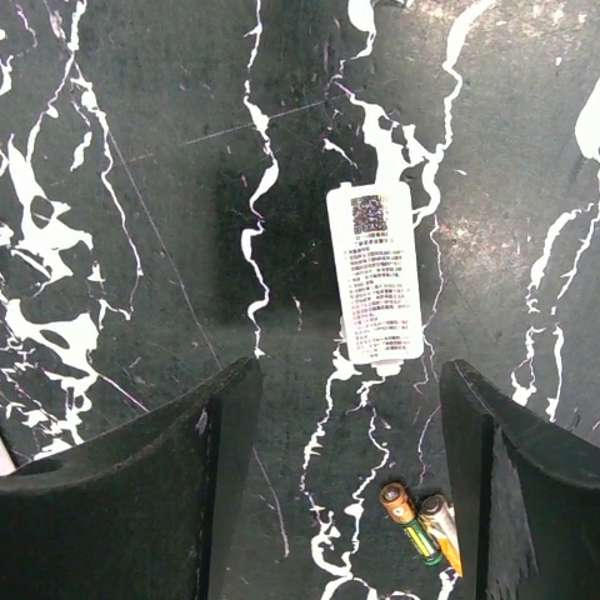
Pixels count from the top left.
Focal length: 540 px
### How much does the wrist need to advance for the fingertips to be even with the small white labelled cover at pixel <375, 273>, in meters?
0.032 meters

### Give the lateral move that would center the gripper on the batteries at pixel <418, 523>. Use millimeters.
Right by 24 millimeters

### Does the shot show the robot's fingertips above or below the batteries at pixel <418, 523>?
Above

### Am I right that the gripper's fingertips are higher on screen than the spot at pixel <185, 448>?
Yes

